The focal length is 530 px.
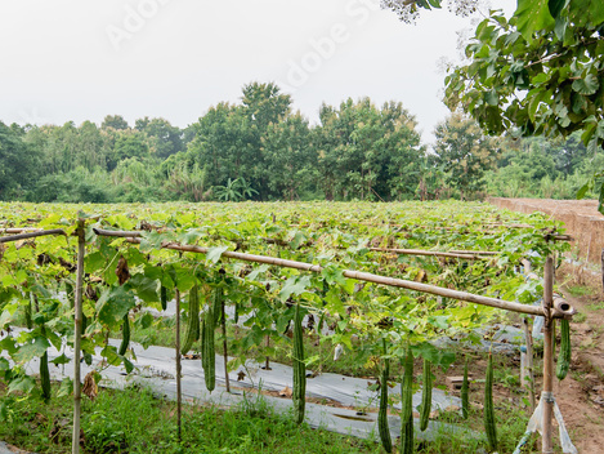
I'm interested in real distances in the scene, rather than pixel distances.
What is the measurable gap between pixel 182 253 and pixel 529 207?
87.9 feet

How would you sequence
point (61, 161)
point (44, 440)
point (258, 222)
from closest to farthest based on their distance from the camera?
point (44, 440)
point (258, 222)
point (61, 161)

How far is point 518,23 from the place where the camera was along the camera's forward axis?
10.5ft

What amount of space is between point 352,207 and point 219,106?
28504 millimetres

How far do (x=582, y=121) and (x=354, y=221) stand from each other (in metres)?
4.57

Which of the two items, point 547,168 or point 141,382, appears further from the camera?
point 547,168

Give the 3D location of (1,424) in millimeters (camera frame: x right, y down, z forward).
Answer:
(-2822, 1853, 4703)

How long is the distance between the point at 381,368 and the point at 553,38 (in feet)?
12.1

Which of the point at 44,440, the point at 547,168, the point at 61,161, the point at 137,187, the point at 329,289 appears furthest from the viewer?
the point at 547,168

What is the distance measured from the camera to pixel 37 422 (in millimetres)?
4895

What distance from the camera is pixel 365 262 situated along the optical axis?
15.5 feet

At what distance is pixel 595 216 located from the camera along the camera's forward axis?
21.4 metres

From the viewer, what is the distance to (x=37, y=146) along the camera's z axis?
1606 inches

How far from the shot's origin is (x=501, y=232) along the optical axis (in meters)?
7.52

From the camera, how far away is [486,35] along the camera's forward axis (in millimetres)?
5480

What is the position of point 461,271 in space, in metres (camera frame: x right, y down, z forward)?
(2.08, 0.61, 7.32)

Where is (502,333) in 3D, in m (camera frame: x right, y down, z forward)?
(3.21, 1.75, 8.99)

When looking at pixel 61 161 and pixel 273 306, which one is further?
pixel 61 161

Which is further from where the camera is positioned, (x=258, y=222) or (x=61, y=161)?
(x=61, y=161)

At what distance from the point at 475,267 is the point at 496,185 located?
1987 inches

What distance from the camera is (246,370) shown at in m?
5.83

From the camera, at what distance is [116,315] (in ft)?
11.5

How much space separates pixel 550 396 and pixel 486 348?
627 cm
